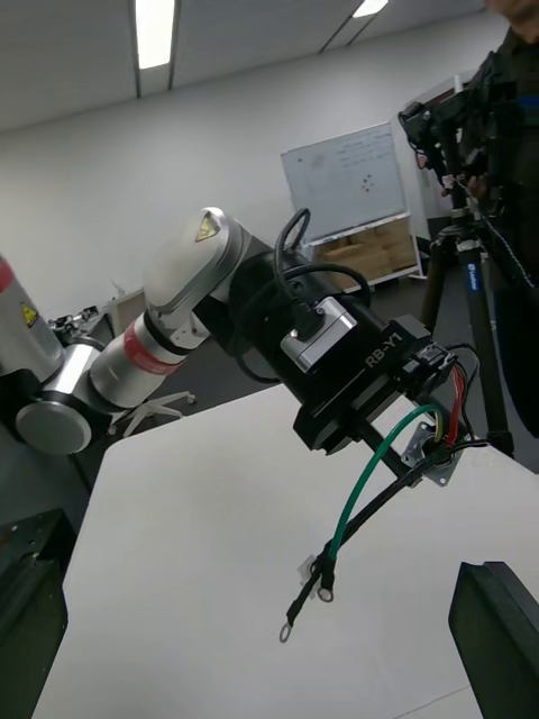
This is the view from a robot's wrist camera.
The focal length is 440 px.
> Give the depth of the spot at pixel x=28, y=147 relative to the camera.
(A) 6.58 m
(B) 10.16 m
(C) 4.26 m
(C)
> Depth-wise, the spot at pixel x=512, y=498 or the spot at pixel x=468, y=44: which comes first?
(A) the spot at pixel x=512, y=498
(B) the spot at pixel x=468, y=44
(A)
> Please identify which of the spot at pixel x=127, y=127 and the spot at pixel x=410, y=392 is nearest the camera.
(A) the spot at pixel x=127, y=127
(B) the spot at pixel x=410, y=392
(B)
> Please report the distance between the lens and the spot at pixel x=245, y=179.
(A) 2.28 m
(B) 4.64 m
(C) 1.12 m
(B)
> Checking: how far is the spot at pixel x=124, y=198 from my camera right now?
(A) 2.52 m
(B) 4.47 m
(B)
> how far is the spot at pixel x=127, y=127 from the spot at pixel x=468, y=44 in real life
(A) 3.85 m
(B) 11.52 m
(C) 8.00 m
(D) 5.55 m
(A)
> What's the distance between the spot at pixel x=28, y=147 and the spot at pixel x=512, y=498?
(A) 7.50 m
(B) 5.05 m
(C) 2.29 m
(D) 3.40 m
(B)
